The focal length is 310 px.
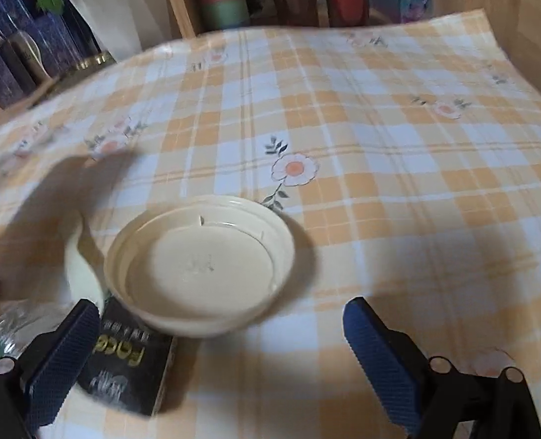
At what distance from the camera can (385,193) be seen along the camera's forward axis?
0.604ft

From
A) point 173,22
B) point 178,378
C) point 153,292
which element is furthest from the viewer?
point 173,22

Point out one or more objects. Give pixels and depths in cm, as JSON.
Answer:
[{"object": "cream lid", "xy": [202, 261], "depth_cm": 16.8}, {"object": "black packet", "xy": [128, 366], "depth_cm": 11.5}]

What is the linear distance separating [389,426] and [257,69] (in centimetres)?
32.6

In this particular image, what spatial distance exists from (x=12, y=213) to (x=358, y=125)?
0.33 metres

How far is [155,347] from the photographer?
12.2cm

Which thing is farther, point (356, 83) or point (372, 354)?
point (356, 83)

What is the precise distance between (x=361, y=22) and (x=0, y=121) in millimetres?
788

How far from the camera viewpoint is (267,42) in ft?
1.12

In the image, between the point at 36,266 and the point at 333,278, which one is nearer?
the point at 333,278

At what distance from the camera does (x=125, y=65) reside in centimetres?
37.1

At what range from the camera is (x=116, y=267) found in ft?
0.49

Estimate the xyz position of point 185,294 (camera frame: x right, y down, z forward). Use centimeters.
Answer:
(-4.4, 4.0, 15.4)

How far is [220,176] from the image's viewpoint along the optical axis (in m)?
0.21

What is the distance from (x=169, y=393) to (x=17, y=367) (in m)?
0.09

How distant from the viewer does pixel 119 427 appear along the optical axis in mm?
112

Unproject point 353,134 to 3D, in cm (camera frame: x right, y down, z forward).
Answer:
(6.4, -6.3, 22.0)

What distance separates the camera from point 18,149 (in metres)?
0.30
